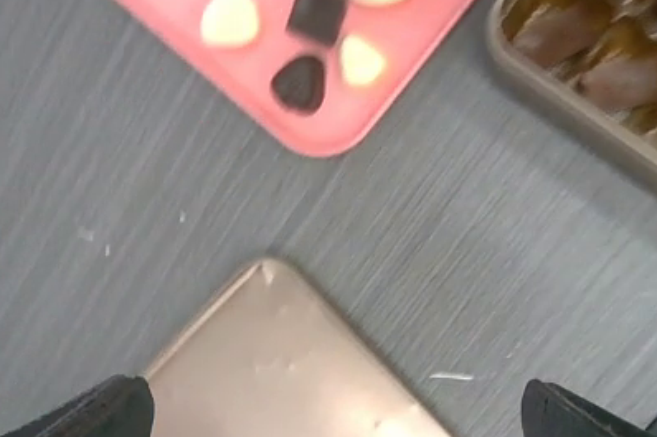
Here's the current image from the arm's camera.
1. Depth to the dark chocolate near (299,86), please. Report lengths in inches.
13.9 inches
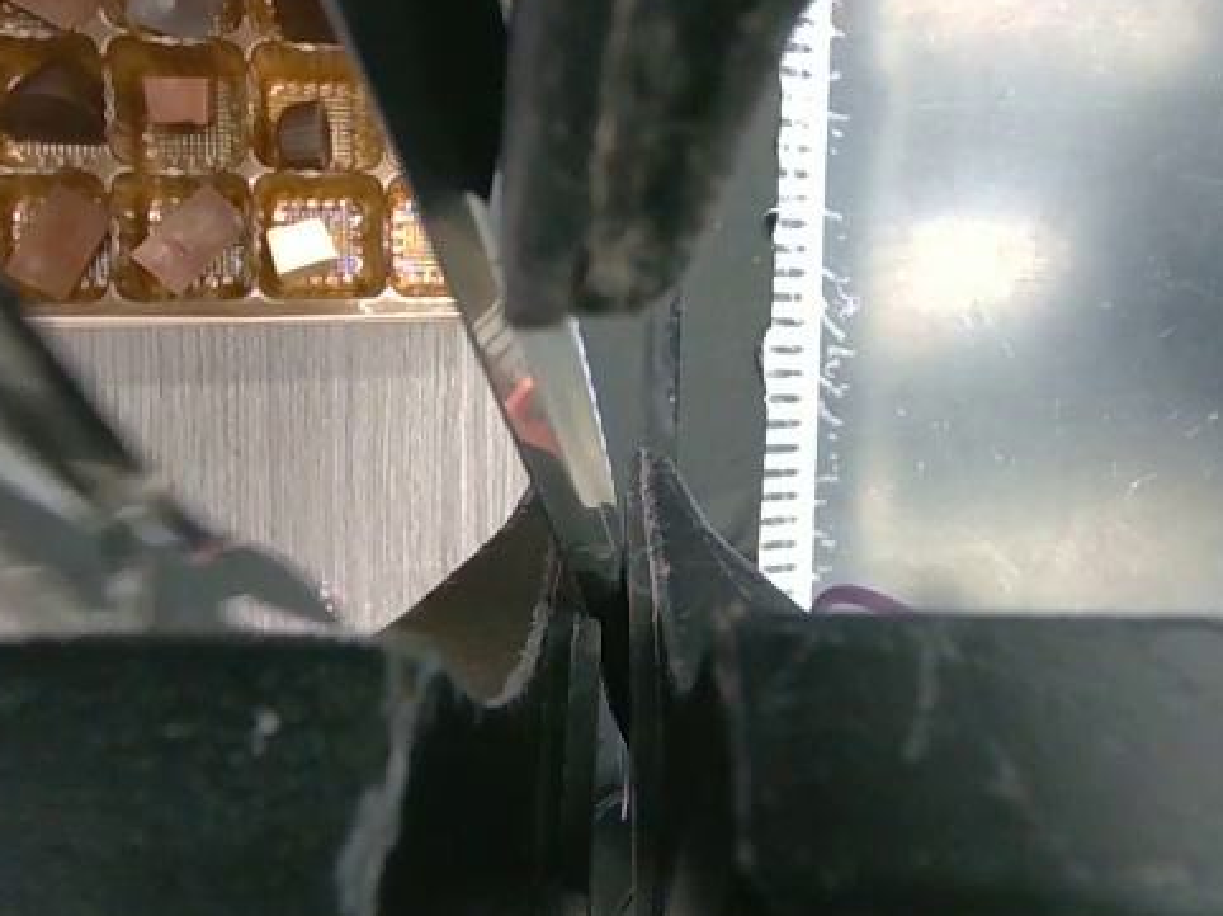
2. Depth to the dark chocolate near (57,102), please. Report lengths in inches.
12.9 inches
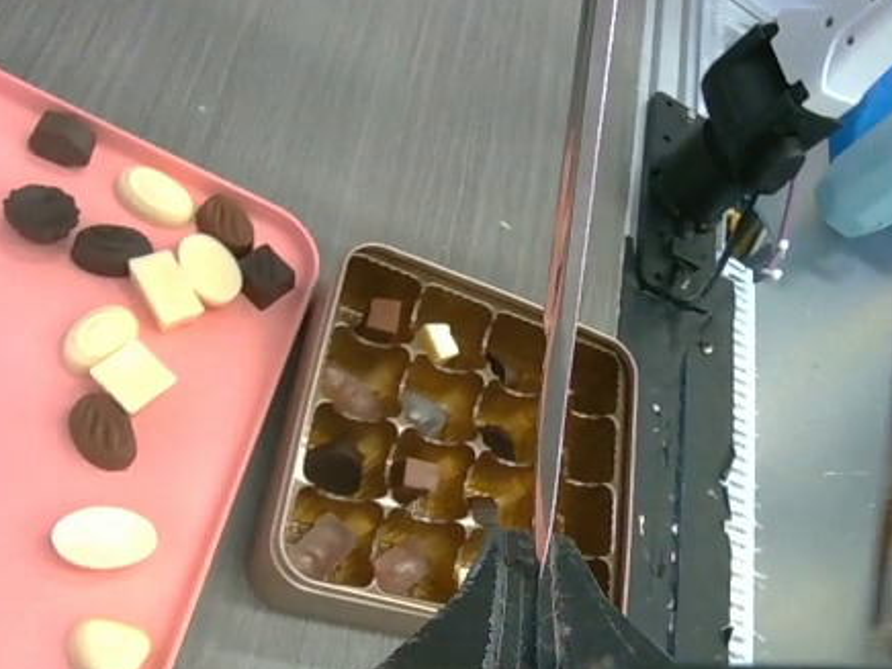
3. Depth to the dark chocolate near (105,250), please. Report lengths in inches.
15.1 inches
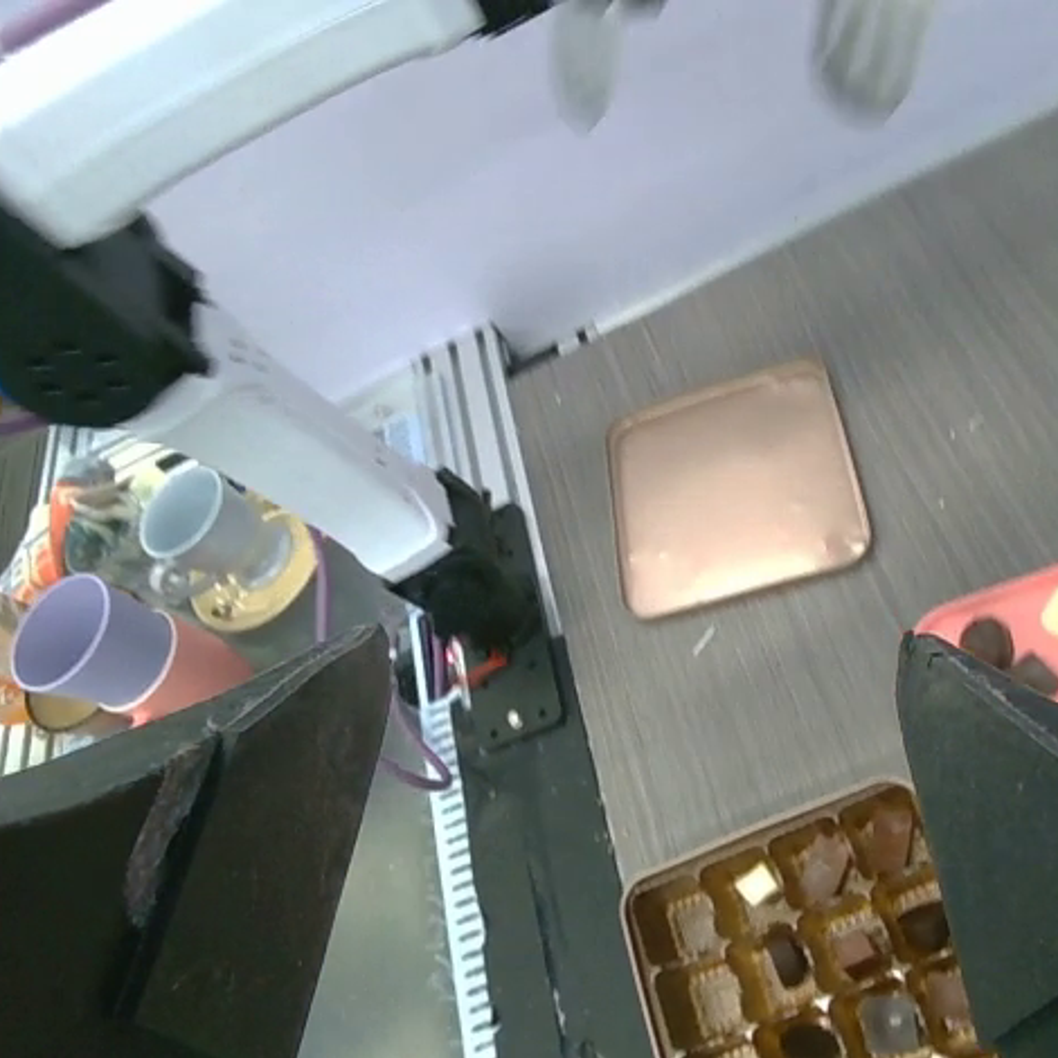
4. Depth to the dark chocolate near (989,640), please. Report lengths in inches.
21.0 inches
